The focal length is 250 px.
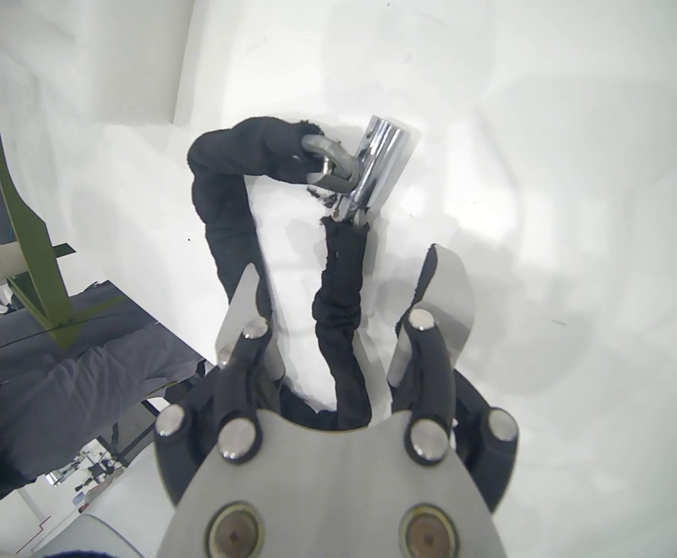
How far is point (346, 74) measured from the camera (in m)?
0.111

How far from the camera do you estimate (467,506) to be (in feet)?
0.156

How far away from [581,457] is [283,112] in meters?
0.261

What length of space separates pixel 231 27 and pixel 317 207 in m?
0.102

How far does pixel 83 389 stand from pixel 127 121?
649 mm

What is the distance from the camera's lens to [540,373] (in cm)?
13.0

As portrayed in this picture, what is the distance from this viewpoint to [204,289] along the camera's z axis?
8.63 inches

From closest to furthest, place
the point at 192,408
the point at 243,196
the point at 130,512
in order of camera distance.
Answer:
the point at 192,408 → the point at 243,196 → the point at 130,512

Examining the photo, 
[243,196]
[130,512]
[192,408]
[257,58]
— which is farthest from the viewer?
[130,512]

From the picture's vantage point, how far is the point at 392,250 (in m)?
0.136

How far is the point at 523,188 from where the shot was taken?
102mm

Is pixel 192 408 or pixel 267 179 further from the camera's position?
pixel 267 179

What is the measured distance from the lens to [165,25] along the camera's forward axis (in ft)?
0.397

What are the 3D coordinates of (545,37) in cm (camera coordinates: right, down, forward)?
(7.3, -8.1, 8.0)

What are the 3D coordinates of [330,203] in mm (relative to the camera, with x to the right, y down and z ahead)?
(-3, -35, 138)

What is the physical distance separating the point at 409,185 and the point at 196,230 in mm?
162

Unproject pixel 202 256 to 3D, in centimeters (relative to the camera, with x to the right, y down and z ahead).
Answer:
(-10.9, -1.0, 20.4)

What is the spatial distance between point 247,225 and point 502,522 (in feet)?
0.985

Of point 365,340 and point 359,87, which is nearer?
point 359,87

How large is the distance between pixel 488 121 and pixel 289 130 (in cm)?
8.0

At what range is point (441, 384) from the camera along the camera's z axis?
0.225 ft

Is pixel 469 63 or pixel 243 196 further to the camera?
pixel 243 196

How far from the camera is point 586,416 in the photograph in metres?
0.128
